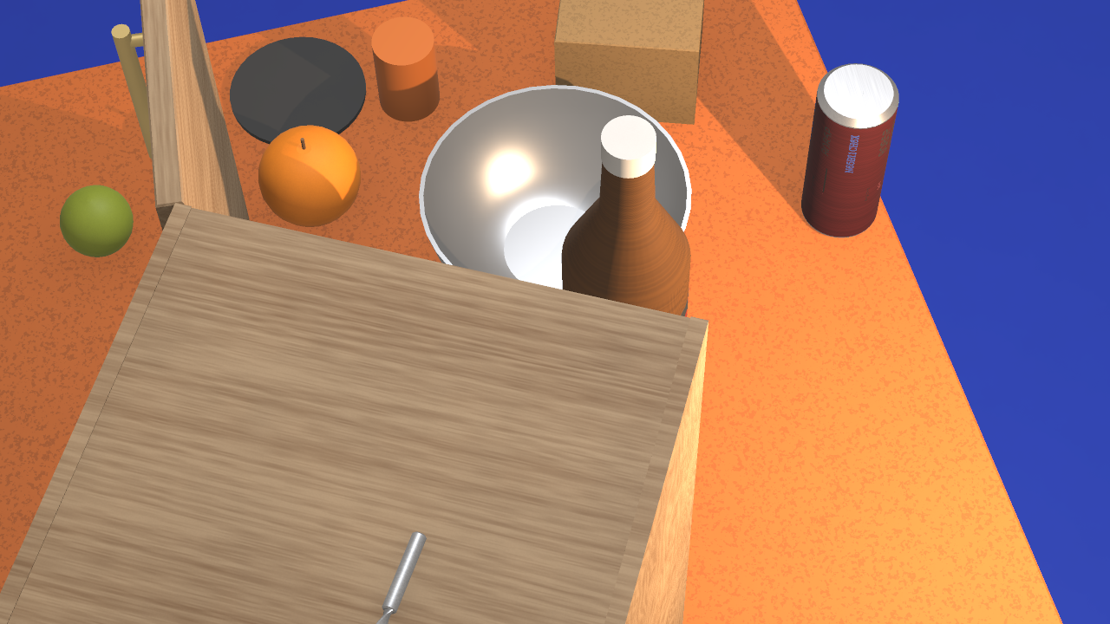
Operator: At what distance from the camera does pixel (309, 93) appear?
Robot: 1.53 metres.
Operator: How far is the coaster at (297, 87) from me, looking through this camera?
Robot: 1.53 metres.
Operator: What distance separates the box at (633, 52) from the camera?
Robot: 1.45 metres.
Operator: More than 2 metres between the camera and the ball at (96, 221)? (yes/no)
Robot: No.
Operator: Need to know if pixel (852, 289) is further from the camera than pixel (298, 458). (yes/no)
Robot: Yes.
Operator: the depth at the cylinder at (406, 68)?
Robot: 1.47 metres.
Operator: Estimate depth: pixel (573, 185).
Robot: 1.48 metres.
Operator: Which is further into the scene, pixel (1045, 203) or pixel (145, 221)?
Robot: Pixel (1045, 203).
